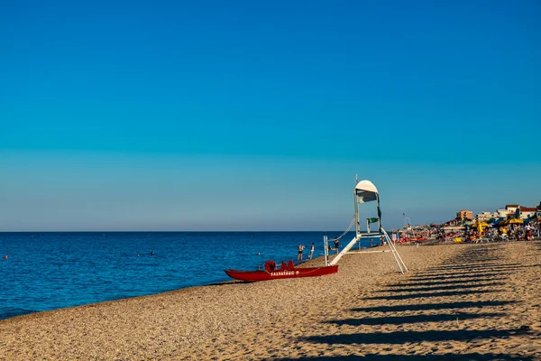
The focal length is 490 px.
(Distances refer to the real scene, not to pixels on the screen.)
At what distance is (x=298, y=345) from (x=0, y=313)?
64.5ft

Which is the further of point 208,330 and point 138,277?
point 138,277

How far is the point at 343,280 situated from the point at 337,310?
9.94 meters

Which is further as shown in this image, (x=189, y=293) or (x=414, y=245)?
(x=414, y=245)

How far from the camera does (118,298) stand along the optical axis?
29047 mm

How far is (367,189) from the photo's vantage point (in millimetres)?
25203

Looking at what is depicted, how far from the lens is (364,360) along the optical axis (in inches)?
356

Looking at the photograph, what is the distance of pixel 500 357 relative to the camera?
8125 mm

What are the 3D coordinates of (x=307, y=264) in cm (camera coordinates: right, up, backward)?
(326, -754, -4362)

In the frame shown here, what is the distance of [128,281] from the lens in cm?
3919

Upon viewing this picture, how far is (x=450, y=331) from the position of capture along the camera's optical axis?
34.4 ft

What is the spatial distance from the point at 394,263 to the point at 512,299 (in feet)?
66.5

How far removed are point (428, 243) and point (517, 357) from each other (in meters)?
64.2

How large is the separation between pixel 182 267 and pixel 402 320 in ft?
137

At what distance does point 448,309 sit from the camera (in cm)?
1315

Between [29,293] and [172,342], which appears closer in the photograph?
[172,342]

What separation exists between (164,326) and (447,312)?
849 cm

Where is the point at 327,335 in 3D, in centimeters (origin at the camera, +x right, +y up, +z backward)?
(137, -369, -1165)

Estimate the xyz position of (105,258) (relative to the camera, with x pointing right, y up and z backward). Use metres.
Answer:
(-24.16, -11.39, -71.25)

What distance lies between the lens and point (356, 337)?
11.0 metres

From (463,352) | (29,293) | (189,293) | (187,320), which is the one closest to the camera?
(463,352)

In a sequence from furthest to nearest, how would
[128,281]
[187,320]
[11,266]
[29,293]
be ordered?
1. [11,266]
2. [128,281]
3. [29,293]
4. [187,320]

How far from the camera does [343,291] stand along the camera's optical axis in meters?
20.5
